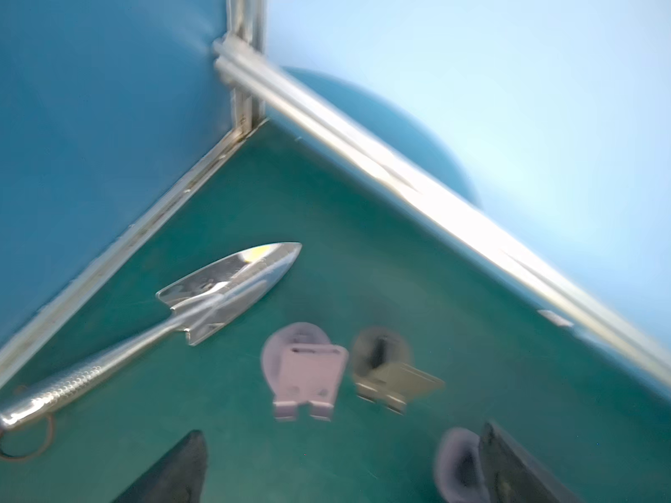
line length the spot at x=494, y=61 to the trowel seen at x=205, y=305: 365 mm
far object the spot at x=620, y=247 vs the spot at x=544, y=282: the spot at x=544, y=282
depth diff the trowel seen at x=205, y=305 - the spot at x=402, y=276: -117 mm
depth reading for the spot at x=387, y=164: 380 mm
